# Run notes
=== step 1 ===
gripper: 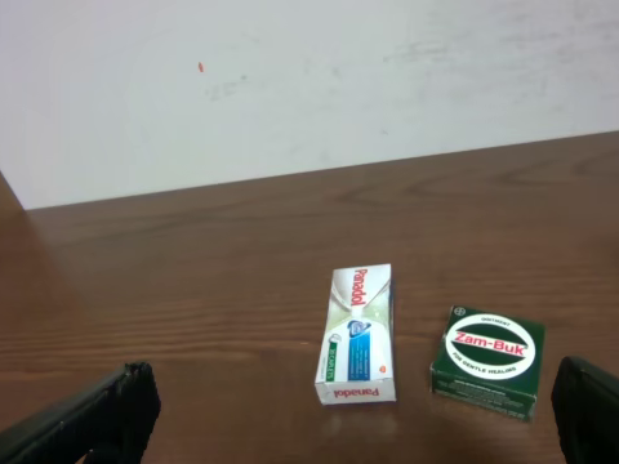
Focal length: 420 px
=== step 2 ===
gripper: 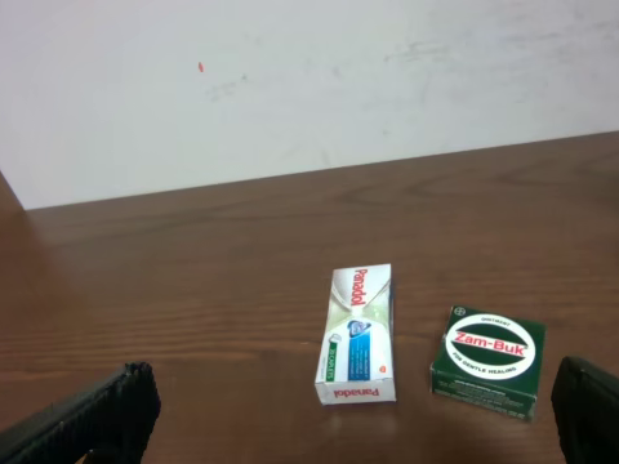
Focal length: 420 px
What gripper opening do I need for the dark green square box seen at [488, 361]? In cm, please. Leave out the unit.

6.2

